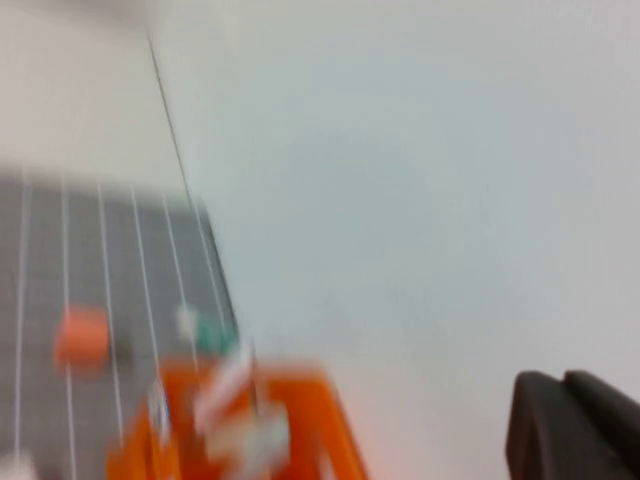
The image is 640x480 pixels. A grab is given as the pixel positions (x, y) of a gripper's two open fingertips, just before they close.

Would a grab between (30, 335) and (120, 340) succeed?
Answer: Yes

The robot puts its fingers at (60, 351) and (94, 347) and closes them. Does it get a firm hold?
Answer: No

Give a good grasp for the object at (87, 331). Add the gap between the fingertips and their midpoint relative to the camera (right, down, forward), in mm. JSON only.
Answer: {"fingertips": [[42, 349], [111, 349]], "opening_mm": 57, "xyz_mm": [-208, 84, 531]}

